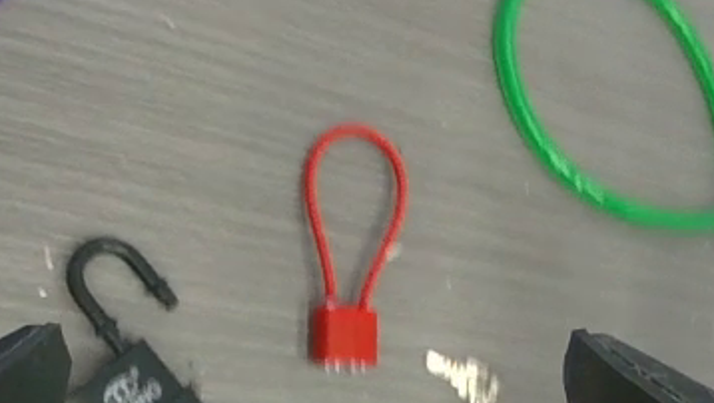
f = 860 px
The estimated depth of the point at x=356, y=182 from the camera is 49.9 centimeters.
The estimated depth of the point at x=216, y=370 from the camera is 43.7 centimeters.
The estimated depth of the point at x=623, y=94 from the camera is 61.1 centimeters.
